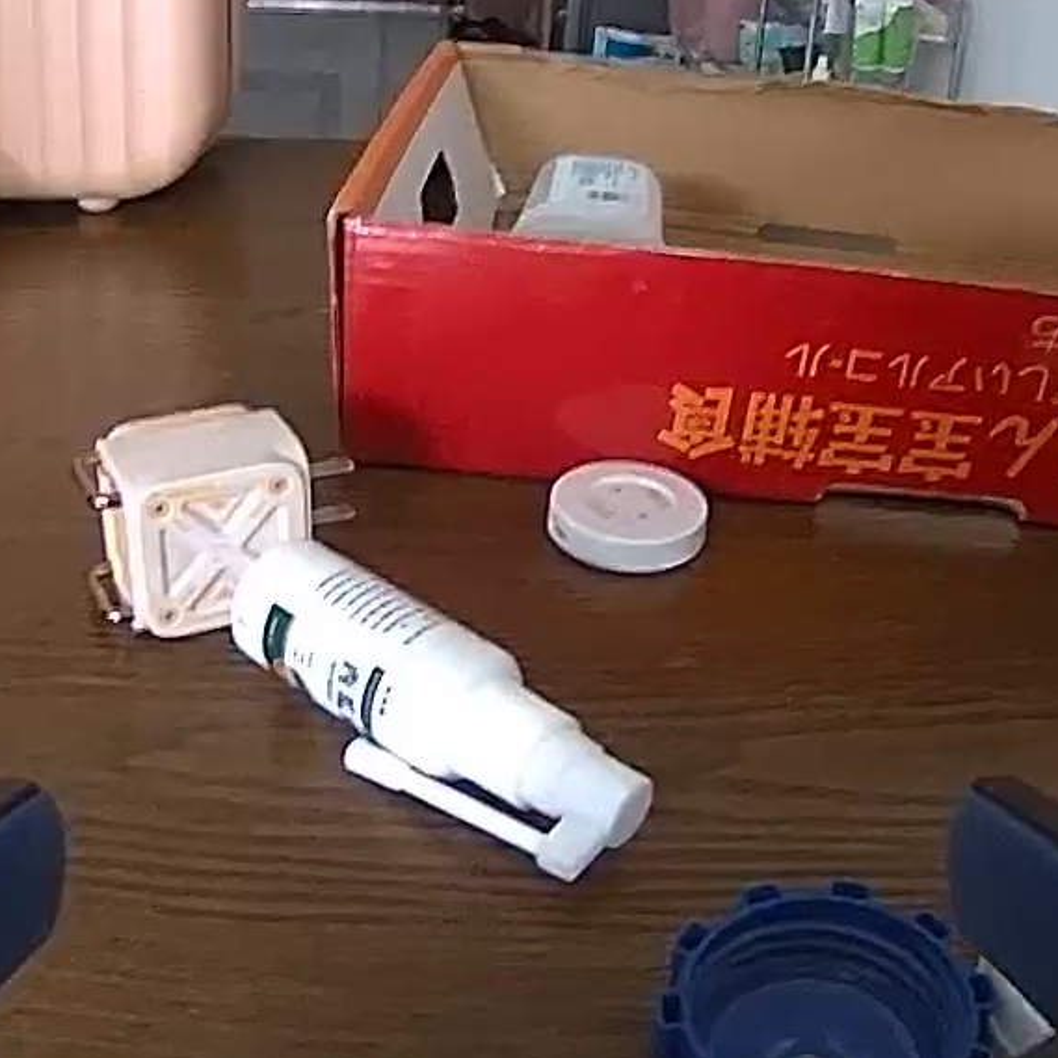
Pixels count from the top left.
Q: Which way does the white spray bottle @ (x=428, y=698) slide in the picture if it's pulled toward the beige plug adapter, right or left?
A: Left.
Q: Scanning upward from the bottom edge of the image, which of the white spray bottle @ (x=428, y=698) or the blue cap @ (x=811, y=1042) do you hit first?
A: The blue cap.
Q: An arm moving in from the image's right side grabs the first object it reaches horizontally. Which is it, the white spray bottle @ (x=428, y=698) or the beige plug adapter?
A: The white spray bottle.
